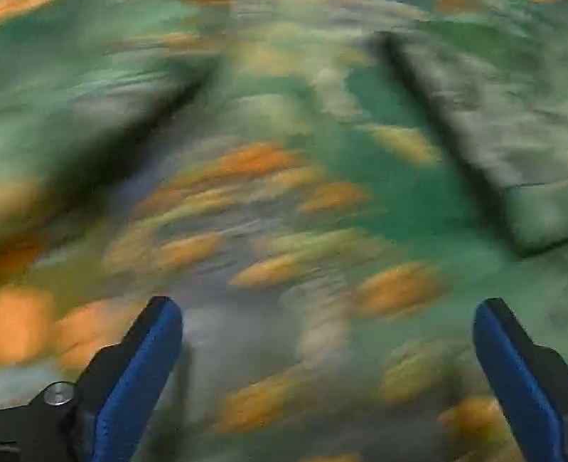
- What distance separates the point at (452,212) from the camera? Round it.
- The point at (452,212) has a depth from the camera of 20 centimeters.
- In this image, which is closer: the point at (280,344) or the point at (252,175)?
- Of the point at (280,344) and the point at (252,175), the lower depth value goes to the point at (280,344).
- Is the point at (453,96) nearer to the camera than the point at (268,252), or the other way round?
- The nearer to the camera, of the point at (268,252) and the point at (453,96), is the point at (268,252).
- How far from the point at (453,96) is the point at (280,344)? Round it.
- Measured in 3D, the distance from the point at (280,344) to the point at (453,96) is 16 centimeters.
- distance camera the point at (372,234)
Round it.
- The depth of the point at (372,234) is 19 centimeters.
